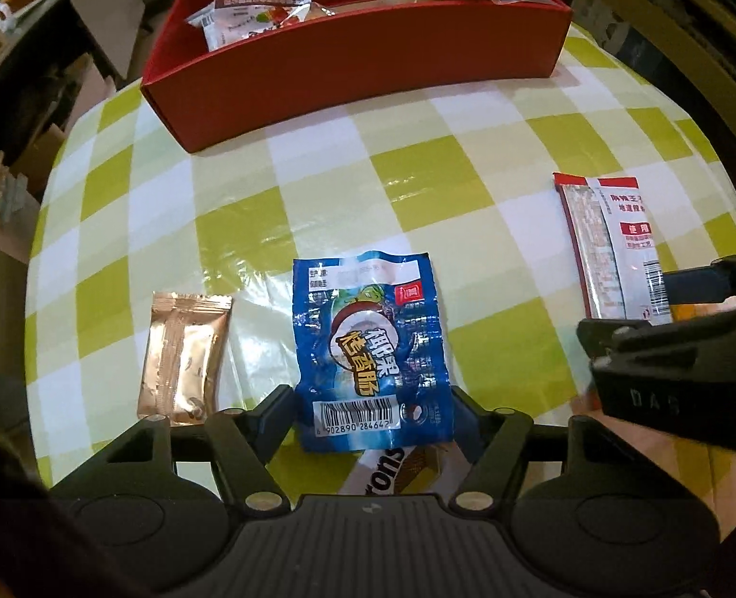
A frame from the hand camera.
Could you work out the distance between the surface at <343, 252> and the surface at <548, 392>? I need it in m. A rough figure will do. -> I'd say 0.13 m.
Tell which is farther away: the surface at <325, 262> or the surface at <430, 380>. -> The surface at <325, 262> is the more distant one.
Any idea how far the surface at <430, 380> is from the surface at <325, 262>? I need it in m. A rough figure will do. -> That's roughly 0.07 m.
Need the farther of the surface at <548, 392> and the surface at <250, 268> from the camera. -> The surface at <250, 268> is the farther one.
